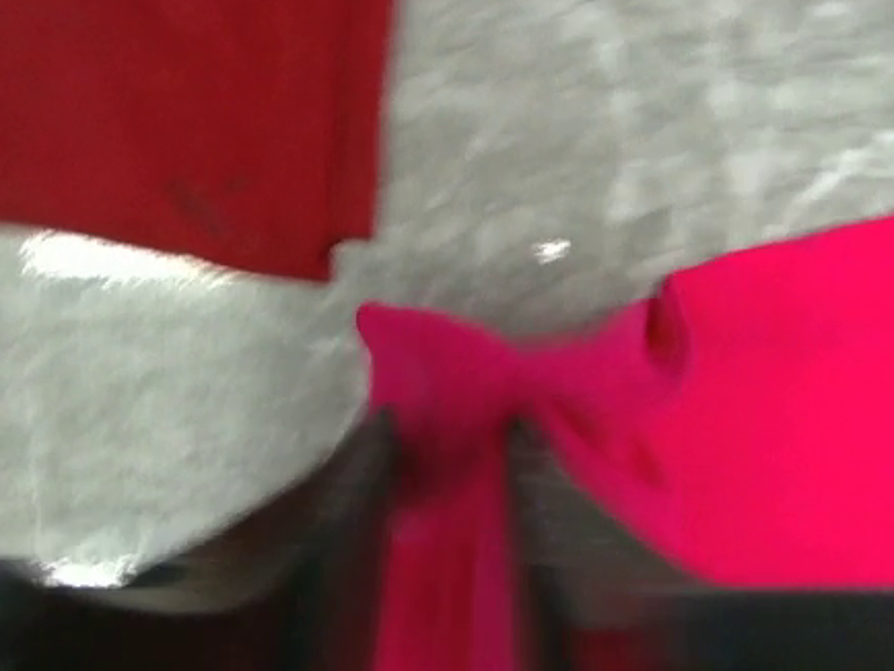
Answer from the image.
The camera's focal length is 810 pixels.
Operator: Approach-axis distance from fingertips to the cloth @ (116, 38), please. I need it in millimetres. Roughly is fine. Use a full sentence.
Robot: To be level with the cloth @ (116, 38), the gripper must still advance 92 mm.
Operator: Should you shift left or right to be lined up with the cloth @ (116, 38)? Use a full sentence.
Robot: With respect to the fingers, the cloth @ (116, 38) is located on the left.
